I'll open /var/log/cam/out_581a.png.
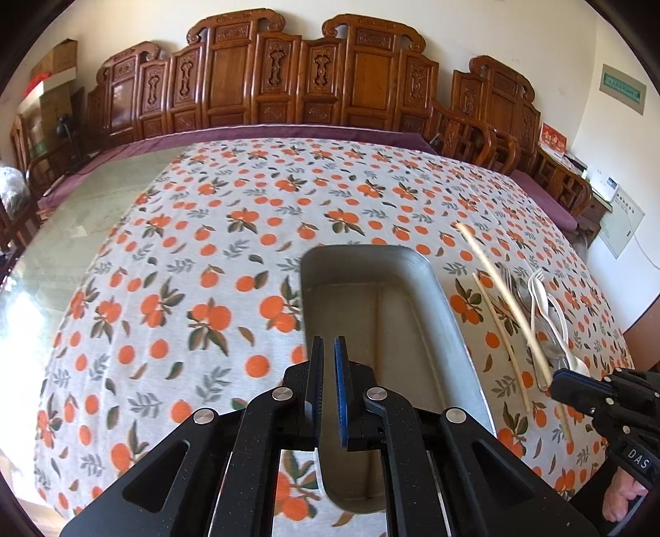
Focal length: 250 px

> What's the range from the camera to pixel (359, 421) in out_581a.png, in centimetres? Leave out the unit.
7.0
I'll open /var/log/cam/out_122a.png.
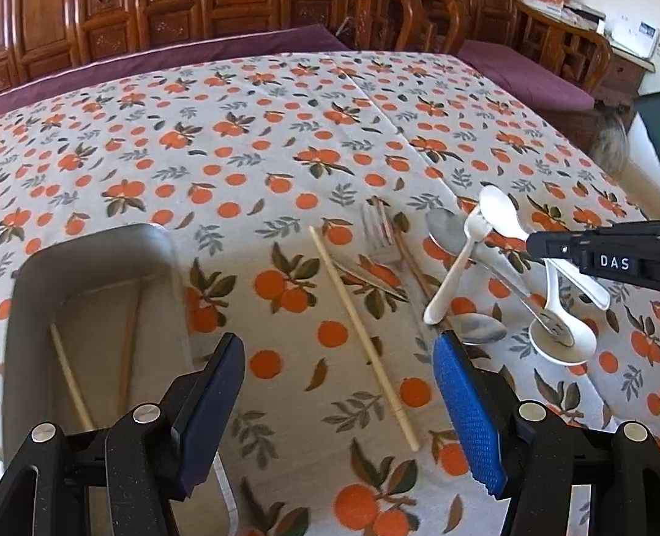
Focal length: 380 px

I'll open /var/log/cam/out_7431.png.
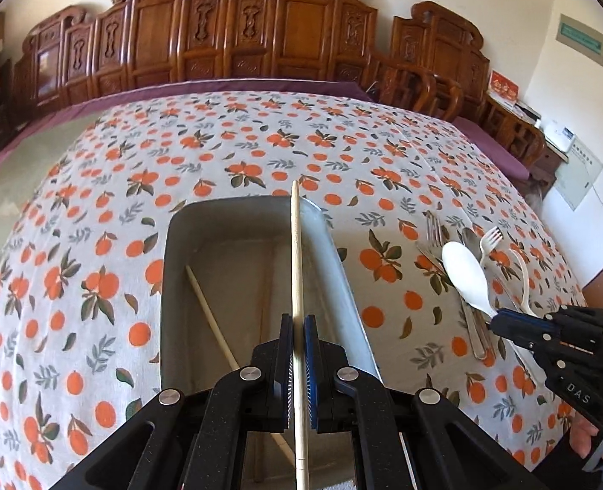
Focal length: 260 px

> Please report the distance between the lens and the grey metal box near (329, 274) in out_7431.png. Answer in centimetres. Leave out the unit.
20.1
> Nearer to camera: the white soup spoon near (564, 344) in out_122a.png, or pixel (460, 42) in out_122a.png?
white soup spoon near (564, 344) in out_122a.png
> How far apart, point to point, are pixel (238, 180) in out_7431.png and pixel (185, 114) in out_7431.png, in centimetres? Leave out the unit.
26.9
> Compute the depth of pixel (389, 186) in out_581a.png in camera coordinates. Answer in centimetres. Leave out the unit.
43.8
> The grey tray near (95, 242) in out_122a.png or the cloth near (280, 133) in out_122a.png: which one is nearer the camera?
grey tray
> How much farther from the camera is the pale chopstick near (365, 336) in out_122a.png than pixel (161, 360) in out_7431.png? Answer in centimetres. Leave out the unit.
13.0
